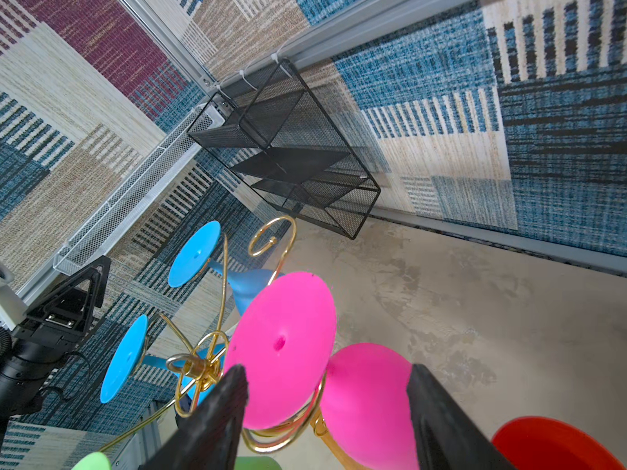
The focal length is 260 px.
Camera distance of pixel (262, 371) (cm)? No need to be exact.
Around 14 cm.
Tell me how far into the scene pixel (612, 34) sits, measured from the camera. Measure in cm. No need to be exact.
Around 20 cm.
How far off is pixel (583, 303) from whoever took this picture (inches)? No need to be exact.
13 in from the camera.
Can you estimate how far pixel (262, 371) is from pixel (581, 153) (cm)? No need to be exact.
Around 40 cm, point to point.
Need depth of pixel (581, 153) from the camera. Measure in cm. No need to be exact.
29 cm or so.
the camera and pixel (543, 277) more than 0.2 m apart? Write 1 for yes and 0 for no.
1
